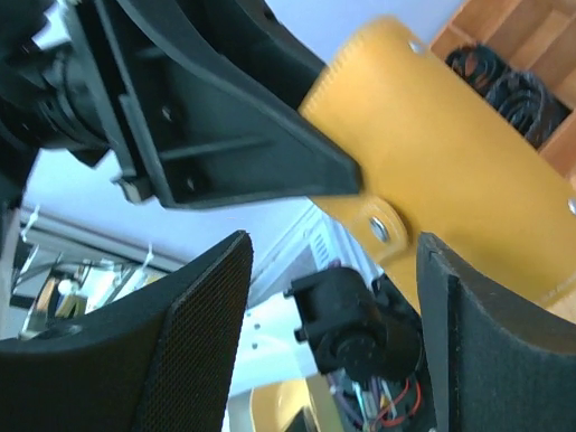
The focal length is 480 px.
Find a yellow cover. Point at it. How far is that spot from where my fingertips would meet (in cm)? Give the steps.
Where the fingertips would meet: pixel (334, 244), depth ≈ 14.9 cm
Yellow cover: pixel (461, 184), depth ≈ 14.9 cm
Forward = object depth - fingertip depth = 14.9 - 14.9 = 0.0 cm
Right of the fingertips ≈ 3.9 cm
Down from the fingertips ≈ -1.8 cm
Total distance = √(forward² + right² + down²) = √(0.0² + 3.9² + (-1.8)²) = 4.3 cm
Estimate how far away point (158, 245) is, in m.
0.721
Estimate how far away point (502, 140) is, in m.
0.151
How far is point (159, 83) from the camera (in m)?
0.183
